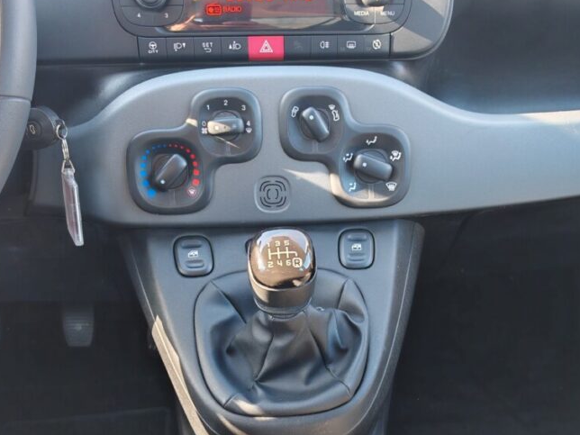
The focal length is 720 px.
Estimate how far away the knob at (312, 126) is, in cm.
59.8
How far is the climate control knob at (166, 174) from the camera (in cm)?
59.4
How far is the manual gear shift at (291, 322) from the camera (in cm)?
53.4
